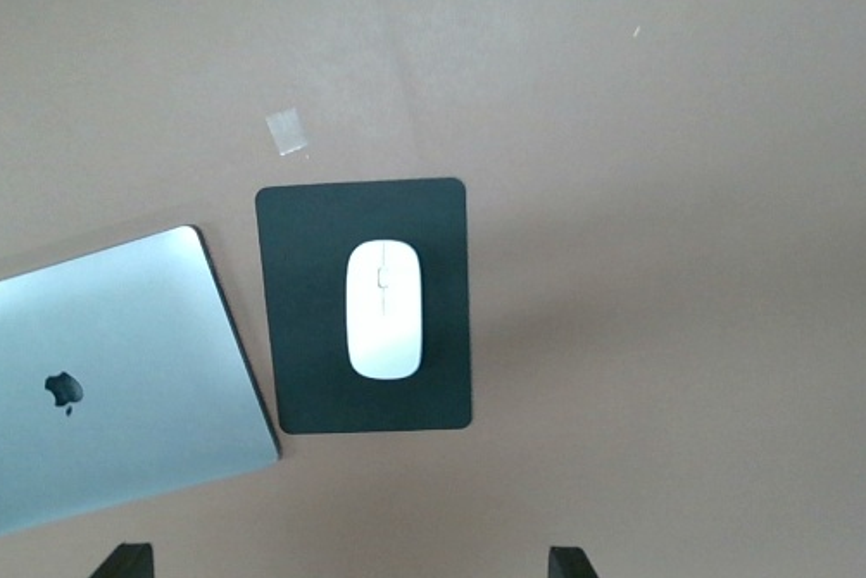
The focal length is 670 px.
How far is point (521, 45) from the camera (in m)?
0.48
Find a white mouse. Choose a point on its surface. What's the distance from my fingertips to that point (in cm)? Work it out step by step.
Where the fingertips would meet: pixel (353, 562), depth ≈ 16.4 cm
White mouse: pixel (383, 266), depth ≈ 49.8 cm
Ahead = object depth − fingertip depth = 49.8 − 16.4 = 33.4 cm
Right of the fingertips ≈ 0.2 cm
Down from the fingertips ≈ -9.4 cm
Total distance = √(ahead² + right² + down²) = √(33.4² + 0.2² + (-9.4)²) = 34.7 cm
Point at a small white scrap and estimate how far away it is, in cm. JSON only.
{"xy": [283, 125], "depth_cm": 49.9}
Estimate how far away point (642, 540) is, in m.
0.58
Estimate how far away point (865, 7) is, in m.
0.46
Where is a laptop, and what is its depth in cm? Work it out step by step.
Location: (85, 383)
Edge pixels: (33, 272), (103, 507)
Size in pixels = √((103 − 33)² + (507 − 272)²) = 245 px
Actual size ≈ 20.7 cm
Distance = focal length × actual size / size in pixels = 670 × 20.7 / 245 = 56.6 cm
